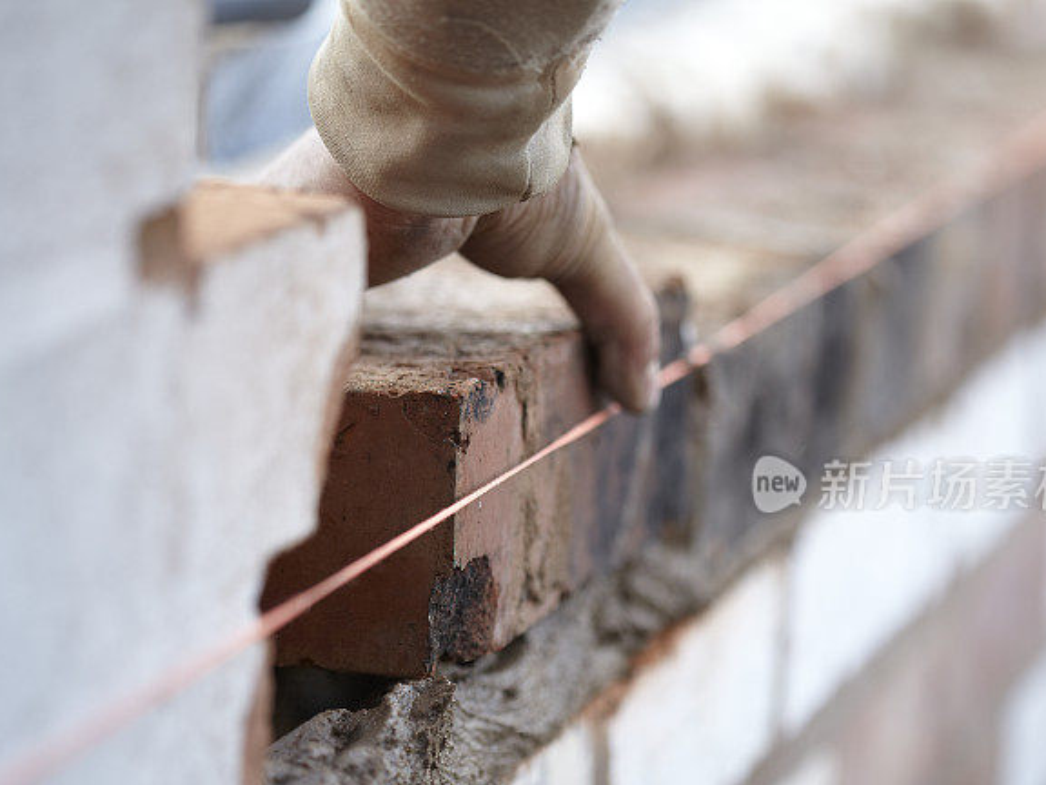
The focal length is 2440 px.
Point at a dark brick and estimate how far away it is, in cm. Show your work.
Location: (449, 455)
Edges: (278, 640), (678, 342)
Size in the image = sqrt((678 - 278)^2 + (640 - 342)^2) = 499 px
True size ≈ 14.2 cm
Depth = focal length * true size / size in the image = 2440 * 14.2 / 499 = 69.4 cm
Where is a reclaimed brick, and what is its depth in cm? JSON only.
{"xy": [687, 733], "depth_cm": 86.4}
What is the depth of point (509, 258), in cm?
70.4
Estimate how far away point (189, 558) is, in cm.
53.6
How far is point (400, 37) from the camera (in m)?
0.594
